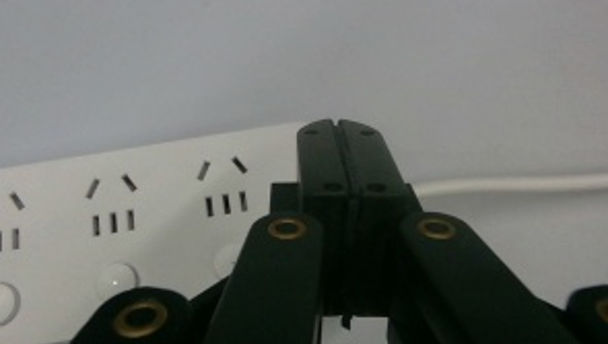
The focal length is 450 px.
For the strip at [77, 242] and pixel [431, 233], whose distance to the camera is larger? strip at [77, 242]
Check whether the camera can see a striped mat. no
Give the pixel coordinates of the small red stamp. not in this picture
